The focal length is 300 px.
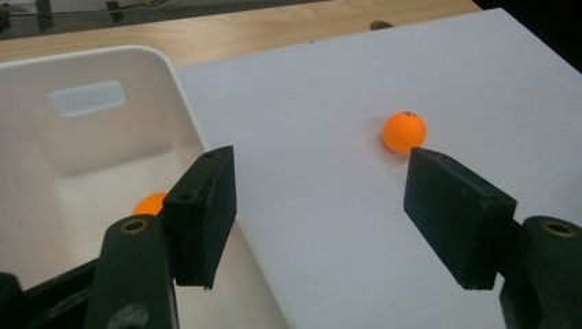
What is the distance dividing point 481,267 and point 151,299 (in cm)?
7.5

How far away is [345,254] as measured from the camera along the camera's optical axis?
23.8 centimetres

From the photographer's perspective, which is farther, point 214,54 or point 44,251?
point 214,54

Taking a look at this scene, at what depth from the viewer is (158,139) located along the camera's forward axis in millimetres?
235

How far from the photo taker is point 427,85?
0.369 meters

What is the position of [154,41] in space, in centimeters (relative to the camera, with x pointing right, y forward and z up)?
(-15.8, 34.3, 14.3)

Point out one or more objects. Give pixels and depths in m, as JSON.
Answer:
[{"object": "white bin", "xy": [88, 141], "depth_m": 0.208}]

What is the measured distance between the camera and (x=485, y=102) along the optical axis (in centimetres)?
37.5

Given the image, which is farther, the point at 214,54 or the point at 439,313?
the point at 214,54

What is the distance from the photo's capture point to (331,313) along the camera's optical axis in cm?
21.3

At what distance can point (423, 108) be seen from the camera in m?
0.345

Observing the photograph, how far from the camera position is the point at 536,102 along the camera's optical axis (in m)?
0.396

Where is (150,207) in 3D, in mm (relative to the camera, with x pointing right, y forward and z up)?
(-88, 186, -27)

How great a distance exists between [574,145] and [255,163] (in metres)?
0.396

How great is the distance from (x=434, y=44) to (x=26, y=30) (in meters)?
1.553

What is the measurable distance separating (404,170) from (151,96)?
0.232 m

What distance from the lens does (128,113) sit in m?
0.208
